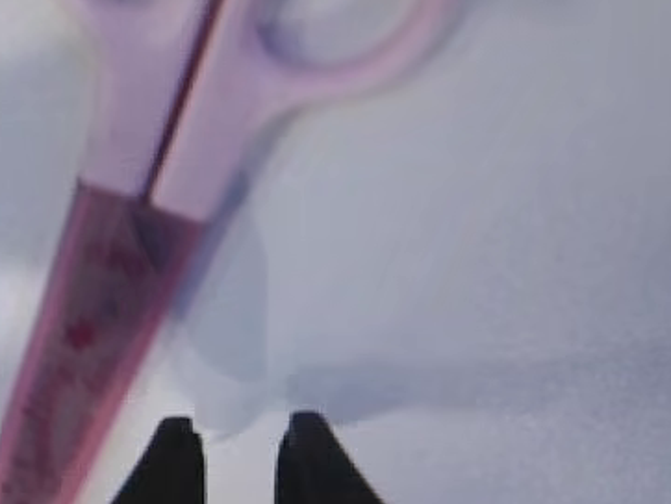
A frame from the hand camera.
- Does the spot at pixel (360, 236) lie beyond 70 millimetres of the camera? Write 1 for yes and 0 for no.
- 1
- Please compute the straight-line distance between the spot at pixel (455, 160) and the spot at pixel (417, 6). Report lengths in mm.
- 21 millimetres.
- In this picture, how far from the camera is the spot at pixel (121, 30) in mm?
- 114 millimetres.
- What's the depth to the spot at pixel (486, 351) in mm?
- 135 millimetres.
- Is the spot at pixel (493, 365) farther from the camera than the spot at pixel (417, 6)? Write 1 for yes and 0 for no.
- 1
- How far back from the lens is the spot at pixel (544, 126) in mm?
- 122 millimetres.
